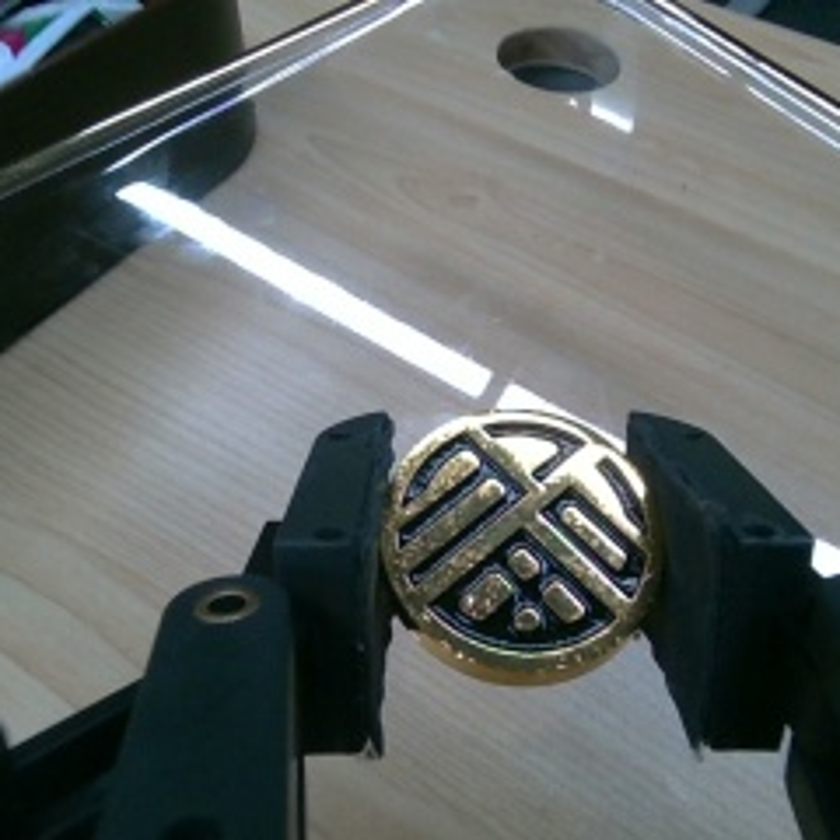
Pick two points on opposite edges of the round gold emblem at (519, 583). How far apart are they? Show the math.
True span ≈ 3.1 cm
Endpoints: (519, 414), (519, 684)
Apparent span = 684 − 414 = 270 px
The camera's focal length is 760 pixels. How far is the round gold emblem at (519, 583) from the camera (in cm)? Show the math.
Distance = focal length × true span / apparent span = 760 × 3.1 / 270 = 8.7 cm
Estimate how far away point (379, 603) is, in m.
0.083
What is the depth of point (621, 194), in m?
0.260
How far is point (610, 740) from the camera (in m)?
0.160
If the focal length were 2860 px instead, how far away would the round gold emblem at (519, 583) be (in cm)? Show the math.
Distance = focal length × true span / apparent span = 2860 × 3.1 / 270 = 32.8 cm
